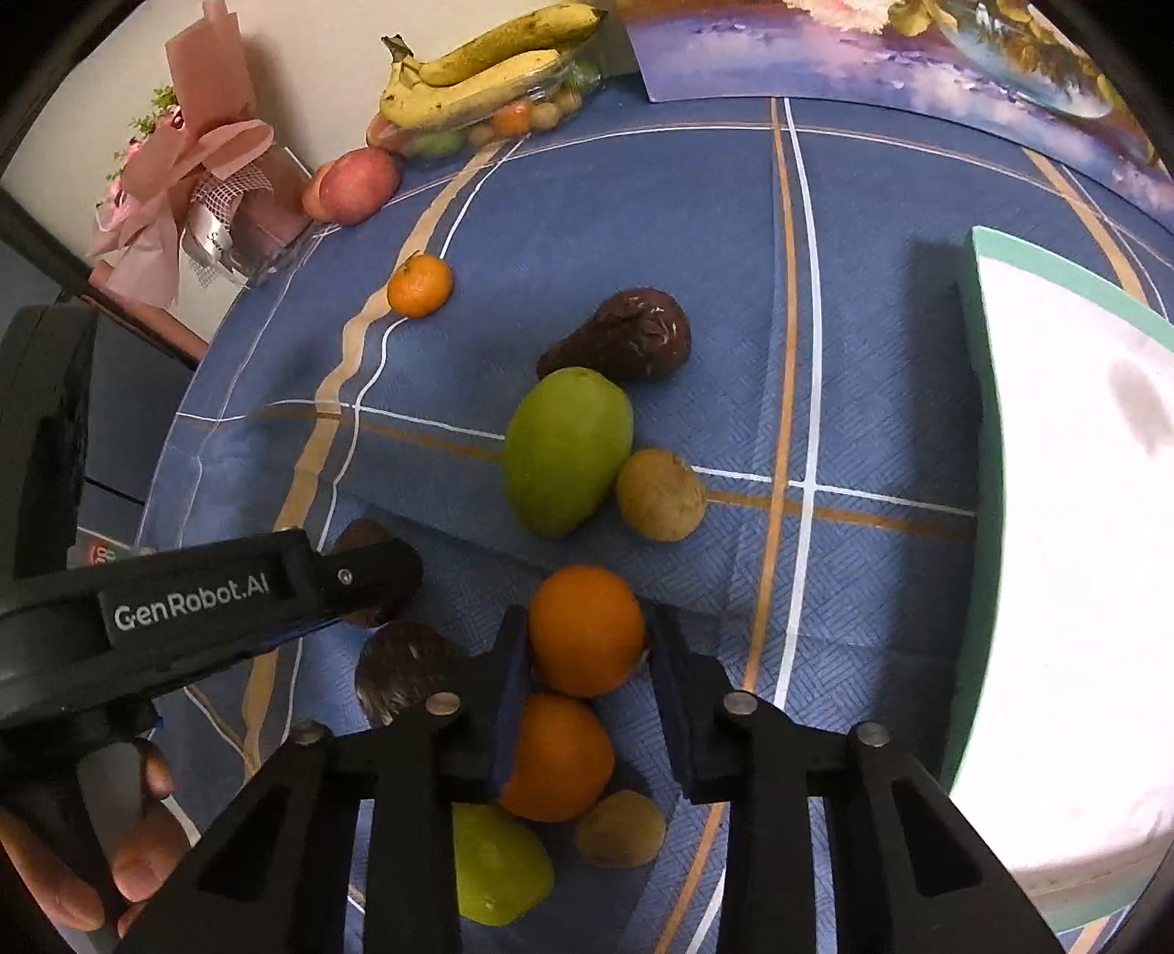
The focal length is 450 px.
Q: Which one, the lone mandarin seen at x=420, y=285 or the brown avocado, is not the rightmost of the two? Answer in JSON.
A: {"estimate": "the lone mandarin"}
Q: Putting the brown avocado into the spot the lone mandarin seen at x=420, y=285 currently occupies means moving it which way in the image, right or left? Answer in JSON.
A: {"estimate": "left"}
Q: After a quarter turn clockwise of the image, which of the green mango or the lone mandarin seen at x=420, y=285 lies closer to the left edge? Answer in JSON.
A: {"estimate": "the green mango"}
